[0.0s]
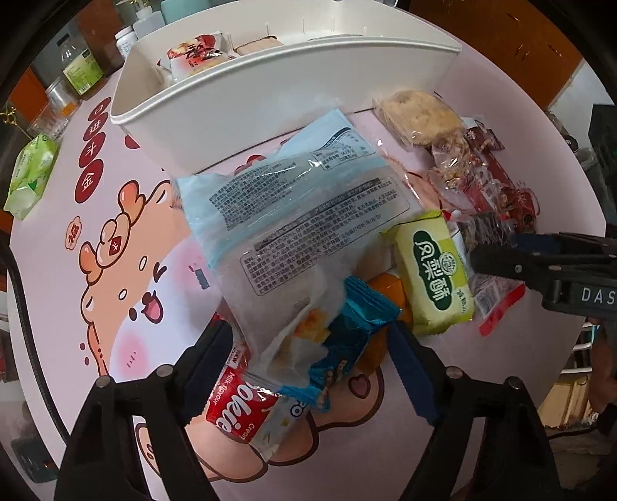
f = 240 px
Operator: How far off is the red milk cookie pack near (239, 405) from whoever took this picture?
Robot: Roughly 11.4 centimeters from the viewpoint.
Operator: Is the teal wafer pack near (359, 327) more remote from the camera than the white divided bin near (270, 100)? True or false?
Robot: False
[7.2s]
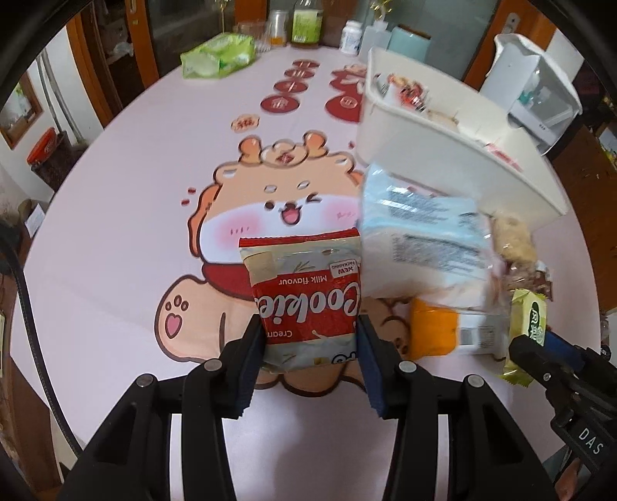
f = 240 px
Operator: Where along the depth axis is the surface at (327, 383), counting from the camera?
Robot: It's about 15.3 centimeters away.
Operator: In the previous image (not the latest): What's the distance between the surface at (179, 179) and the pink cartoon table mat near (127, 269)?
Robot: Around 8.4 centimeters, point to point.
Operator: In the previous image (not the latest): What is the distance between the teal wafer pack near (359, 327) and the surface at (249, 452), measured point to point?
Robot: approx 11.7 centimeters
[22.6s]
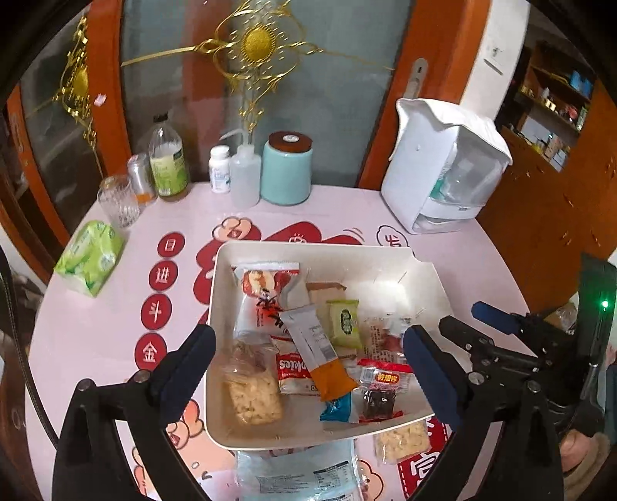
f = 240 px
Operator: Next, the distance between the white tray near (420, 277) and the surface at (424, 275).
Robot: About 1.2 centimeters, straight-line.
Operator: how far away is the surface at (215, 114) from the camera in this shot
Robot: The depth is 41.1 centimeters.
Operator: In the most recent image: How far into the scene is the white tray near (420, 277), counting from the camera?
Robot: That's 35.4 centimeters.
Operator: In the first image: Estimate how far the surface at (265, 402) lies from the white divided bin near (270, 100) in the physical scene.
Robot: Approximately 18.9 centimeters.
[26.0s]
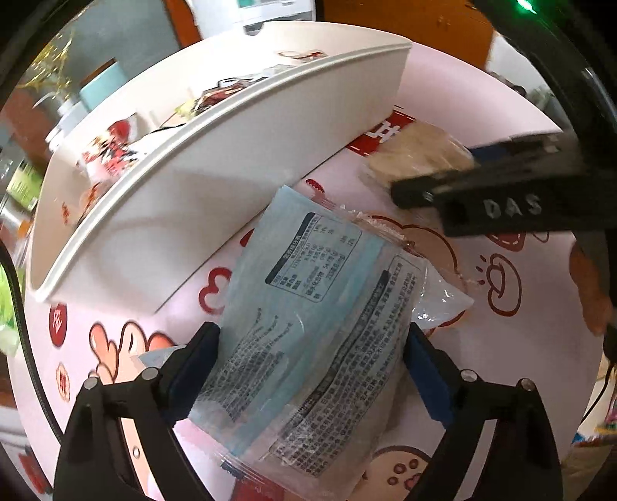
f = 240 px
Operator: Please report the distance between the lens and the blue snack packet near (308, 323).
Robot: That's 9.0 centimeters.
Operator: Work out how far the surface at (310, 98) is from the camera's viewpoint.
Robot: Close to 10.3 centimeters.
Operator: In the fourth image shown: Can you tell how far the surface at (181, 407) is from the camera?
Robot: I'd say 6.2 centimeters.
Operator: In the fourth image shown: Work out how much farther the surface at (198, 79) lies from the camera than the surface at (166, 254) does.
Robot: I'd say 10.9 centimeters.
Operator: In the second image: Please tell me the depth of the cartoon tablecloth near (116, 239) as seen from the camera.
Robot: It's roughly 17.7 centimeters from the lens.
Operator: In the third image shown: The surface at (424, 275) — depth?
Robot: Somewhere near 34.4 centimeters.
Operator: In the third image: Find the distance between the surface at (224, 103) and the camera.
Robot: It's 39.4 centimeters away.
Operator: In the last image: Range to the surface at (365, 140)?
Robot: The depth is 17.5 centimeters.
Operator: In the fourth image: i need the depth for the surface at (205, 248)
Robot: The surface at (205, 248) sits about 13.0 centimeters away.
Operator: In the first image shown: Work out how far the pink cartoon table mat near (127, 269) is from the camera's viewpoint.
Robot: Roughly 14.9 centimeters from the viewpoint.
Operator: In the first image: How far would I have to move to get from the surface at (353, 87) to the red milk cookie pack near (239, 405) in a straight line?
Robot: My estimate is 23.7 centimeters.
